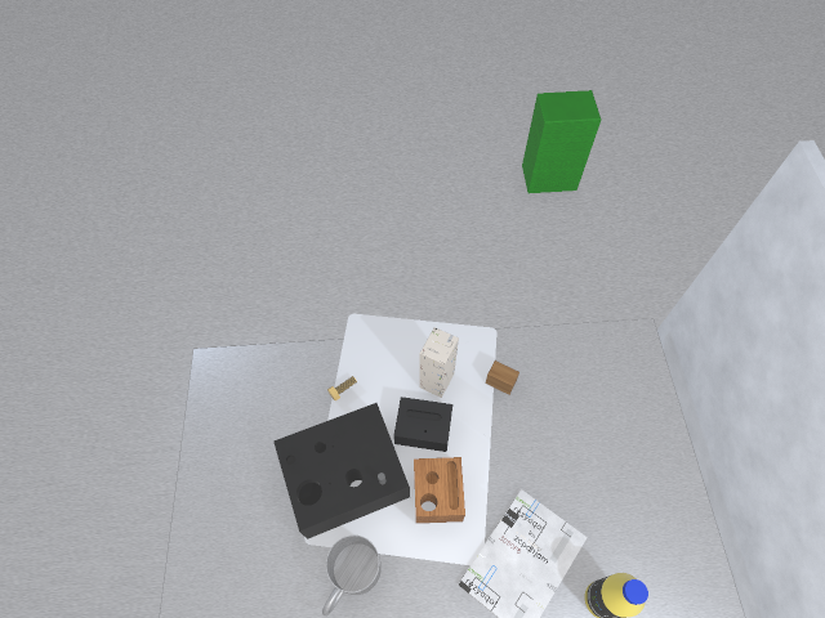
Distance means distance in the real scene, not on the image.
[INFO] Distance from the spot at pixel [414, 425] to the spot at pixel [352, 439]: 0.111 m
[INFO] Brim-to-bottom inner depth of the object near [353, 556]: 0.070 m
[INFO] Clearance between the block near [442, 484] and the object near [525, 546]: 0.049 m
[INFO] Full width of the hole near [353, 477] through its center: 0.029 m
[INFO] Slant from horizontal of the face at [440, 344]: 0°
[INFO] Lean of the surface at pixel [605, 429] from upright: 90°
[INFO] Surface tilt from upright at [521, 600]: 90°
